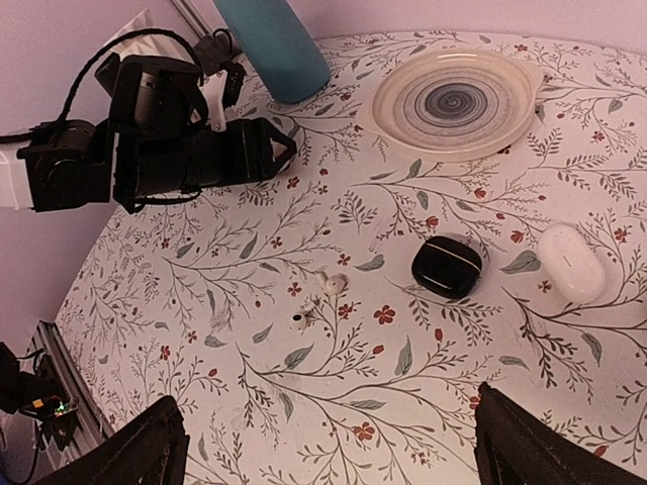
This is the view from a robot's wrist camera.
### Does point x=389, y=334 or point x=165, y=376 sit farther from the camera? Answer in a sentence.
Depth comparison of point x=389, y=334 and point x=165, y=376: the farther is point x=165, y=376.

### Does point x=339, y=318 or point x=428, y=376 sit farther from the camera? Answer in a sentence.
Depth comparison of point x=339, y=318 and point x=428, y=376: the farther is point x=339, y=318.

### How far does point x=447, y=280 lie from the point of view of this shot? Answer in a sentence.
Looking through the camera, point x=447, y=280 is about 24.8 centimetres away.

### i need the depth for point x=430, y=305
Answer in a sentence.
Point x=430, y=305 is at a depth of 26.3 centimetres.

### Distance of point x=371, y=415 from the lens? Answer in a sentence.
From where the picture was taken, point x=371, y=415 is about 23.9 centimetres away.

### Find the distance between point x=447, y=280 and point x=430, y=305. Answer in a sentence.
As the crow flies, point x=447, y=280 to point x=430, y=305 is 2.8 centimetres.

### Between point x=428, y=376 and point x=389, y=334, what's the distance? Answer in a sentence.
Taking depth into account, point x=428, y=376 and point x=389, y=334 are 4.7 centimetres apart.

